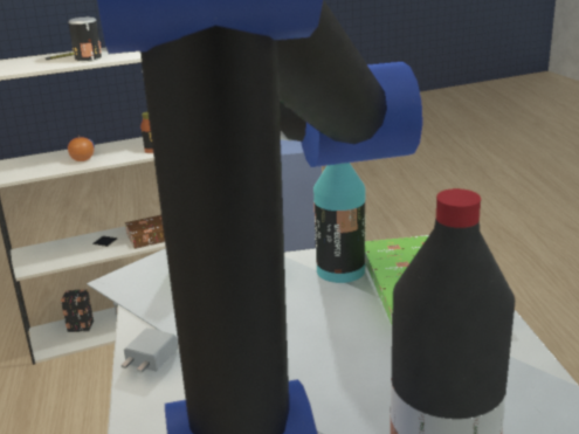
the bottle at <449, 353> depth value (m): 0.50
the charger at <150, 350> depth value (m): 0.84
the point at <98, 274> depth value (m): 2.73
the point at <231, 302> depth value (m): 0.41
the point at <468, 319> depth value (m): 0.49
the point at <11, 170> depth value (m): 2.09
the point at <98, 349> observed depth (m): 2.30
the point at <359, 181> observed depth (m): 0.96
